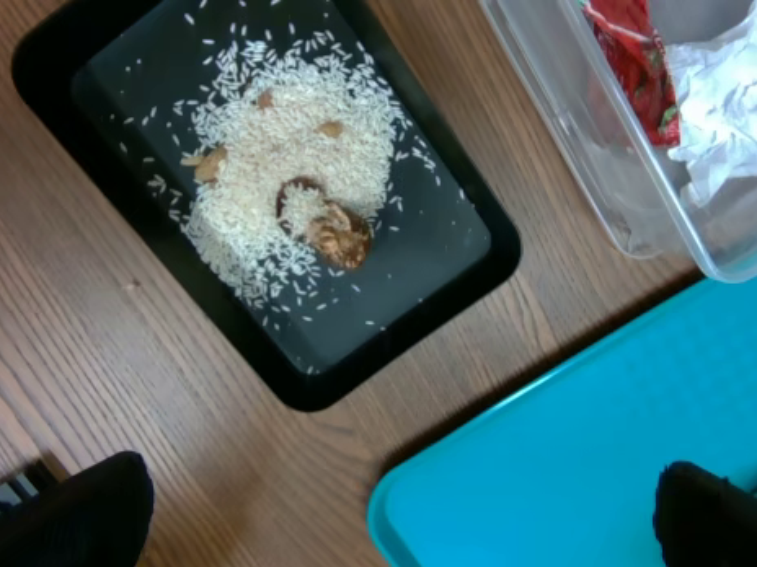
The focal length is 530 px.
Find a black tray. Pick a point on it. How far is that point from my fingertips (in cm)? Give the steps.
Where the fingertips would meet: pixel (402, 482), depth: about 9.5 cm
Black tray: pixel (442, 261), depth: about 36.6 cm
Ahead = object depth - fingertip depth = 36.6 - 9.5 = 27.1 cm
Right of the fingertips: about 2.5 cm
Down from the fingertips: about -5.7 cm
Distance = sqrt(ahead^2 + right^2 + down^2) = sqrt(27.1^2 + 2.5^2 + (-5.7)^2) = 27.8 cm
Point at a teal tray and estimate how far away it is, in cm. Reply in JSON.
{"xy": [754, 383], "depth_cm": 40.6}
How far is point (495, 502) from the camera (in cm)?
41.0
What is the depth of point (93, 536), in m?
0.078
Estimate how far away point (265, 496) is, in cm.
39.4
